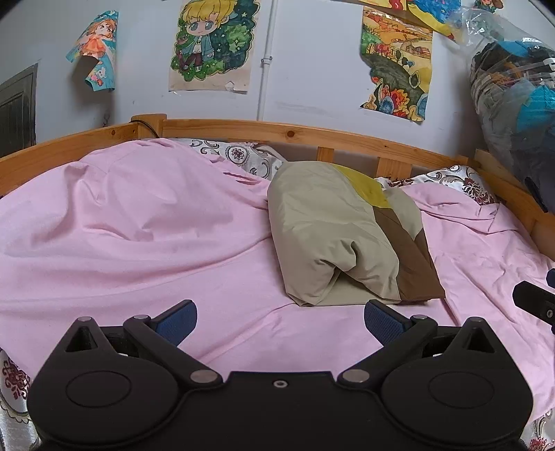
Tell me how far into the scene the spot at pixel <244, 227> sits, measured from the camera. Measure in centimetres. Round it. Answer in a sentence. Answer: In camera coordinates, the spot at pixel <244, 227> has a depth of 46 centimetres.
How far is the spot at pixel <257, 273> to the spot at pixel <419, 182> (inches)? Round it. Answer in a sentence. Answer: As the crow flies, the spot at pixel <257, 273> to the spot at pixel <419, 182> is 21 inches.
